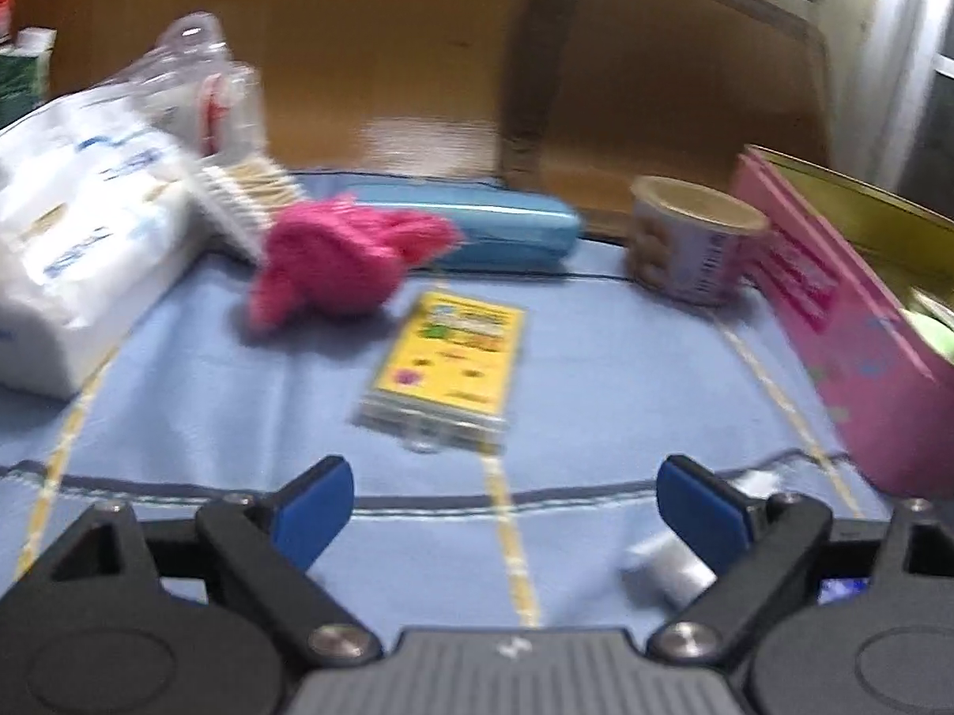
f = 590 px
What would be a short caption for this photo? Household items on blue checked cloth
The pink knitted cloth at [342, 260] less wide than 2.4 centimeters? No
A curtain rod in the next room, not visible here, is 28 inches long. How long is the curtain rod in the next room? 28 inches
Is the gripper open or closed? It is open
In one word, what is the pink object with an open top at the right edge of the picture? box
